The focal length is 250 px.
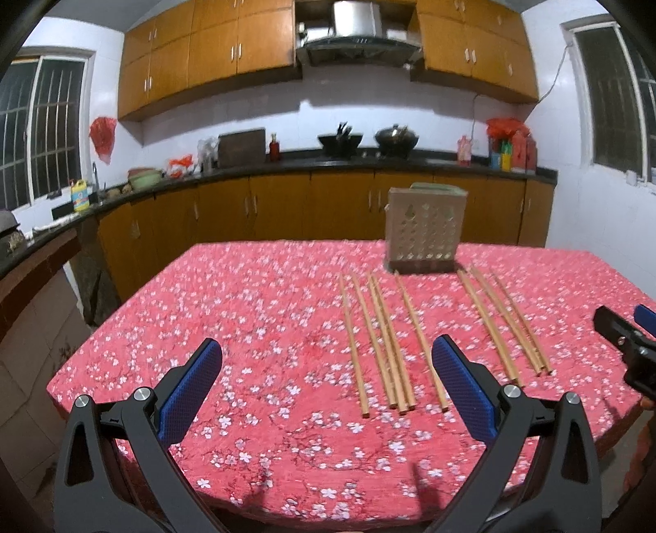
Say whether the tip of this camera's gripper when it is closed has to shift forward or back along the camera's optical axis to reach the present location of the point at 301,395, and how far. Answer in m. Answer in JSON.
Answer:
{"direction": "forward", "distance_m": 0.084}

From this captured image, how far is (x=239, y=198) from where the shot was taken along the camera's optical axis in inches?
59.07

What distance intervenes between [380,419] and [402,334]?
122 mm

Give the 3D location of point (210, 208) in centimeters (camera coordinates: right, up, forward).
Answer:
(-77.6, 38.4, 152.9)

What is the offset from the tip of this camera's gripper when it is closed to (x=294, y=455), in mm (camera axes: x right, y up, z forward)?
(-25, -113, 26)

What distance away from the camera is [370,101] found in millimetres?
1708

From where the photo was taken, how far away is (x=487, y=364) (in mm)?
224

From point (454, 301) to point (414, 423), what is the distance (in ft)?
0.703

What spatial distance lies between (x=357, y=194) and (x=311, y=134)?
2.547 ft

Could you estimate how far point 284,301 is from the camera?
0.362m

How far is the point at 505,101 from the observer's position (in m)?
1.559

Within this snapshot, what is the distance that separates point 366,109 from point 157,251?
194.5 cm

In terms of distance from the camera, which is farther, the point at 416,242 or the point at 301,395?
the point at 416,242

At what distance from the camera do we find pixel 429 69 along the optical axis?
4.213ft

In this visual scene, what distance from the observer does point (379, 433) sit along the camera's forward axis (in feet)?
0.565

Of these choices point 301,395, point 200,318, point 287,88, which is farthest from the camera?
point 287,88

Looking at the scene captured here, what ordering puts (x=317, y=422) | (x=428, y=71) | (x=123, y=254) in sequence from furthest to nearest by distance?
(x=428, y=71) > (x=123, y=254) > (x=317, y=422)

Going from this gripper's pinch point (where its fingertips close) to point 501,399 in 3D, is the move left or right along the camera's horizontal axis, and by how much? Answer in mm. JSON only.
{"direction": "right", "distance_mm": 58}

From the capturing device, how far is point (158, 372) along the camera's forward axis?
22.2 centimetres

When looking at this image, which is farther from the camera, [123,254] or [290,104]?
[290,104]

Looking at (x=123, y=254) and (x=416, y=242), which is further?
(x=123, y=254)

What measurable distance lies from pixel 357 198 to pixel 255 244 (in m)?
1.054

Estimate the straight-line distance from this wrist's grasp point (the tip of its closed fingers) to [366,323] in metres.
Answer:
0.186

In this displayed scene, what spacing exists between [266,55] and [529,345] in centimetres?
197.1

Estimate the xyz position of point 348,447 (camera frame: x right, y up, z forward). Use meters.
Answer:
(0.017, -0.144, 0.163)

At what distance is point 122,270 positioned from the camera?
1189 mm

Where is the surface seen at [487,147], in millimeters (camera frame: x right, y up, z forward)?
(1469, 1088, 1789)
